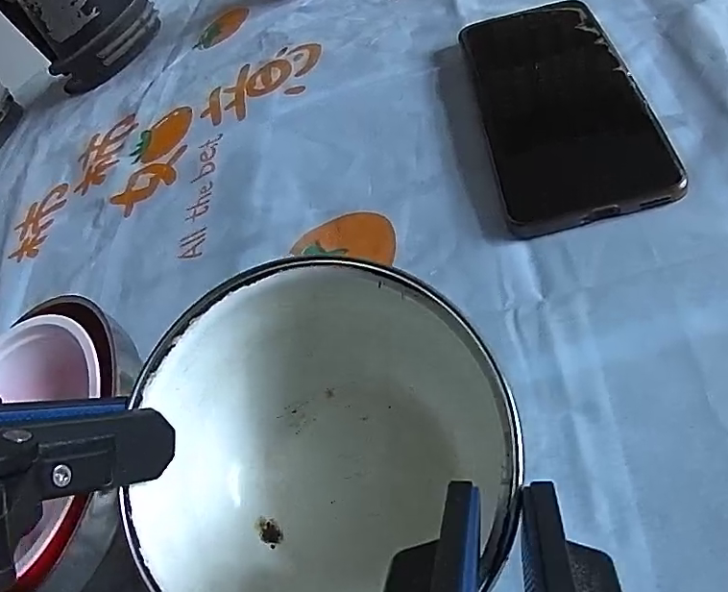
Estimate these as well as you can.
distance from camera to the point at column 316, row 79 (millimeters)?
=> about 362 millimeters
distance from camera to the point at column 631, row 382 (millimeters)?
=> about 178 millimeters
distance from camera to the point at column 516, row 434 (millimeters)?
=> about 125 millimeters
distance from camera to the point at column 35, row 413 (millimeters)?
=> about 133 millimeters
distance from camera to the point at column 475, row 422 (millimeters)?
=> about 137 millimeters
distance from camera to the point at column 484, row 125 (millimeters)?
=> about 268 millimeters
